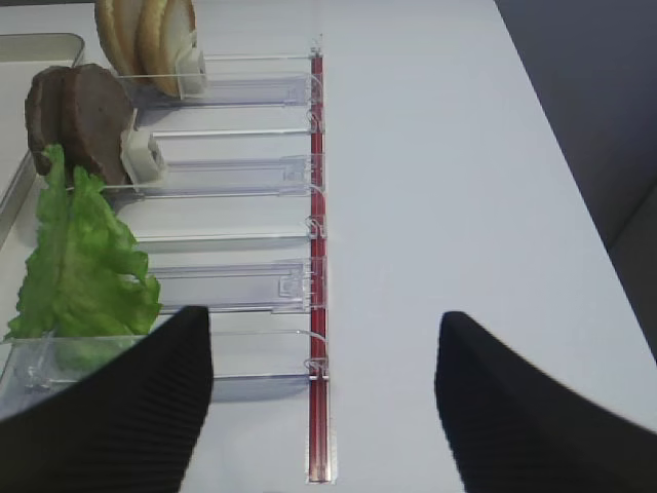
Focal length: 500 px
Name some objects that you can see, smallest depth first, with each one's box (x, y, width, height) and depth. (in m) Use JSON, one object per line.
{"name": "green lettuce leaf", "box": [7, 146, 154, 193], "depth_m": 0.276}
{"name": "brown burger patty", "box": [25, 66, 46, 110], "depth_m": 0.316}
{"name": "brown burger patty", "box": [61, 64, 72, 122], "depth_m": 0.335}
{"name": "metal tray", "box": [0, 34, 85, 214], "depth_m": 0.500}

